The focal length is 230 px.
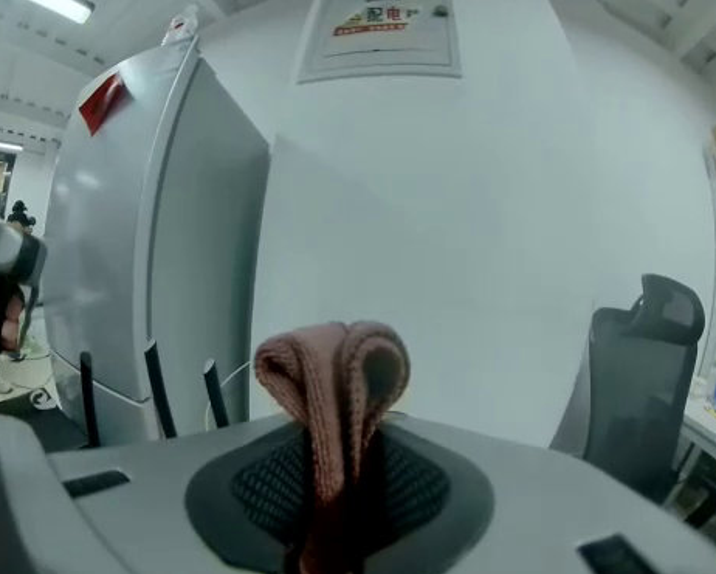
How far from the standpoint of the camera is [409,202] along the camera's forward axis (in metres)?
0.53

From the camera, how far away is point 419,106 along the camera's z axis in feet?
1.66

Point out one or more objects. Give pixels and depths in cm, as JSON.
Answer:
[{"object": "pink knitted cloth", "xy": [330, 385], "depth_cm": 8.4}]

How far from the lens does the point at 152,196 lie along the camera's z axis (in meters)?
0.34

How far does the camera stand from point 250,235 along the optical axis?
81.8 cm

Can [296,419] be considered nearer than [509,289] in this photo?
Yes

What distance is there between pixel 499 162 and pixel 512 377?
1.677ft

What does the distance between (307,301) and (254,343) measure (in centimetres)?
22.0

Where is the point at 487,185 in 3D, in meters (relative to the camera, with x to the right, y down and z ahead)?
(0.302, -0.235, 0.485)

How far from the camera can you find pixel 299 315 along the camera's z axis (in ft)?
1.97

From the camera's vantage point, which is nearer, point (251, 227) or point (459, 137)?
point (459, 137)

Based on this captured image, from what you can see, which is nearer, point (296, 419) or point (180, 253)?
point (296, 419)

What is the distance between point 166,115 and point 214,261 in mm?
404

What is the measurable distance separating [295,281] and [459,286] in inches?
15.98

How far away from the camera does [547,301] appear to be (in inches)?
18.30

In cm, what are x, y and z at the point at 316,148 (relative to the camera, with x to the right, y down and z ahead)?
(-10.7, -37.5, 57.1)

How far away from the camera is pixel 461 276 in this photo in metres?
0.51

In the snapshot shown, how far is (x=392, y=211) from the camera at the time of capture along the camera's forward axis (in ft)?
1.76
